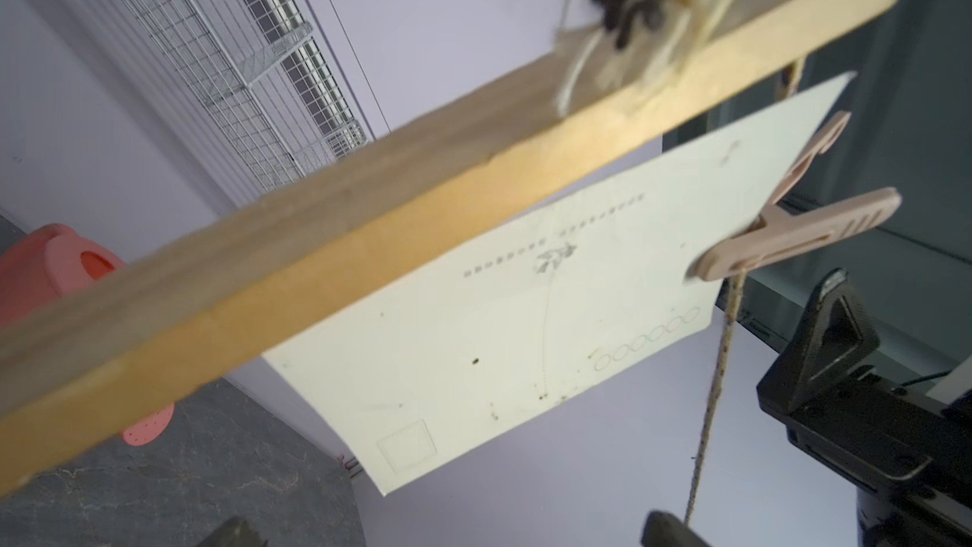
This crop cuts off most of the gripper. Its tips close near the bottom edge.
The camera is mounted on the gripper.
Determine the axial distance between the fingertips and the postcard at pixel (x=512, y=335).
39 millimetres
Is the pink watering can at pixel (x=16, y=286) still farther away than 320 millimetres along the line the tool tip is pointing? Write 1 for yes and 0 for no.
0
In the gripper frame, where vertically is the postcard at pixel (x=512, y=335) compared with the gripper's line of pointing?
31 millimetres up
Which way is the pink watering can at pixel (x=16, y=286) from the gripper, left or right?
left
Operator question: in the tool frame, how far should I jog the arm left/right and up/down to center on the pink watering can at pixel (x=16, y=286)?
313 millimetres to the left, 24 millimetres down
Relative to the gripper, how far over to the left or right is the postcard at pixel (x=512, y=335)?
21 millimetres to the right
